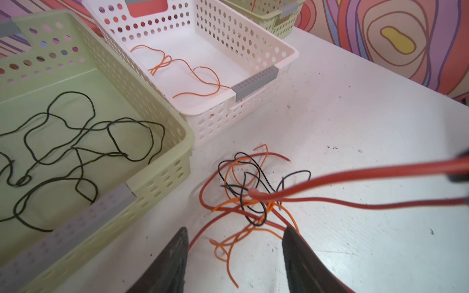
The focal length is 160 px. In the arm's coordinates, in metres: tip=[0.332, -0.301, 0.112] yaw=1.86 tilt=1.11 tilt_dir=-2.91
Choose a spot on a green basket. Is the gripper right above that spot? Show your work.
Green basket: pixel (69, 61)
Going straight down, the gripper lands at: (223, 255)
Gap right in the image ≈ -0.261 m
Gap up in the image ≈ 0.242 m
Image right, in the arm's axes = (cos(yaw), sin(yaw)) = (cos(1.86), sin(1.86)) = (-0.285, 0.958)
Image up, in the arm's axes = (-sin(yaw), cos(yaw)) = (-0.958, -0.285)
Move = gap right × image right + gap up × image up = -0.261 × (-0.285, 0.958) + 0.242 × (-0.958, -0.285) = (-0.157, -0.319) m
Target = tip + move = (0.332, -0.301) + (-0.157, -0.319) = (0.175, -0.620) m
Length of the move = √((-0.157)² + (-0.319)²) = 0.356 m
Lined up (within 0.02 m)? 0.356 ≥ 0.02, so no
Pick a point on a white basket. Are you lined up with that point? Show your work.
White basket: pixel (201, 32)
Going straight down, the gripper lands at: (223, 255)
Gap right in the image ≈ -0.072 m
Gap up in the image ≈ 0.418 m
Image right, in the arm's axes = (cos(yaw), sin(yaw)) = (cos(1.86), sin(1.86)) = (-0.285, 0.958)
Image up, in the arm's axes = (-sin(yaw), cos(yaw)) = (-0.958, -0.285)
Move = gap right × image right + gap up × image up = -0.072 × (-0.285, 0.958) + 0.418 × (-0.958, -0.285) = (-0.380, -0.188) m
Target = tip + move = (0.332, -0.301) + (-0.380, -0.188) = (-0.048, -0.489) m
Length of the move = √((-0.380)² + (-0.188)²) = 0.424 m
Lined up (within 0.02 m)? 0.424 ≥ 0.02, so no
